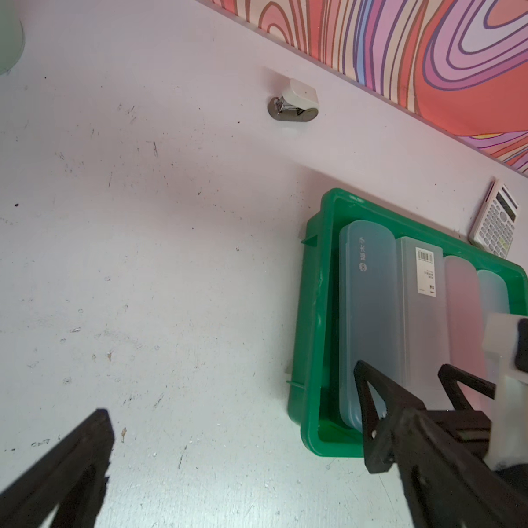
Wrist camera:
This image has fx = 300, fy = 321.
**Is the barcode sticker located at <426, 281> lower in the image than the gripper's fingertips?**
No

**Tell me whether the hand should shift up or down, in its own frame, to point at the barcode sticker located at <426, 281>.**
Down

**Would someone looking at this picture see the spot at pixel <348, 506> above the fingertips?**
No

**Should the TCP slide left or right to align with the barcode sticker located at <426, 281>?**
right

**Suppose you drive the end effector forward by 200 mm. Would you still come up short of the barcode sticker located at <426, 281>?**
Yes

